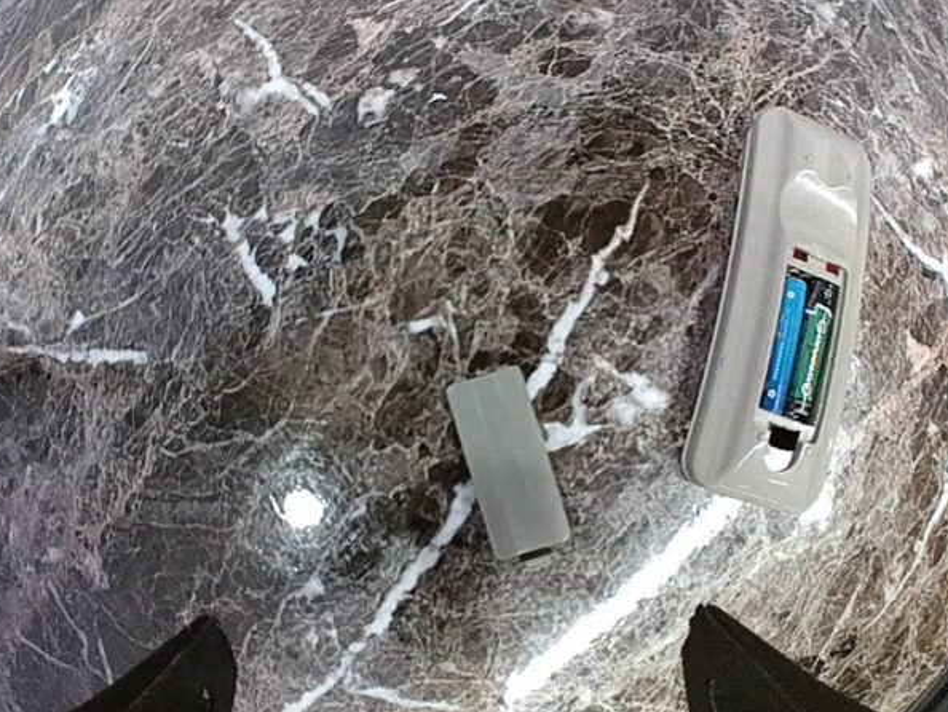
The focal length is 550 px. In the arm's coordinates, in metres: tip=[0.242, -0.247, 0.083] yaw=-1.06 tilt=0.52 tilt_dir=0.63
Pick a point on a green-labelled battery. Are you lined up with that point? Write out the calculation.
Green-labelled battery: pixel (821, 305)
Going straight down, the gripper lands at: (474, 555)
Offset right in the picture ≈ 0.109 m
Offset up in the picture ≈ 0.074 m
Picture right, in the arm's axes = (cos(yaw), sin(yaw)) = (cos(-1.06), sin(-1.06)) = (0.489, -0.872)
Picture up, in the arm's axes = (-sin(yaw), cos(yaw)) = (0.872, 0.489)
Move = offset right · picture right + offset up · picture up = 0.109 · (0.489, -0.872) + 0.074 · (0.872, 0.489) = (0.118, -0.059) m
Target = tip + move = (0.242, -0.247) + (0.118, -0.059) = (0.360, -0.306) m
Length of the move = √(0.118² + (-0.059)²) = 0.132 m
Lined up (within 0.02 m)? 0.132 ≥ 0.02, so no
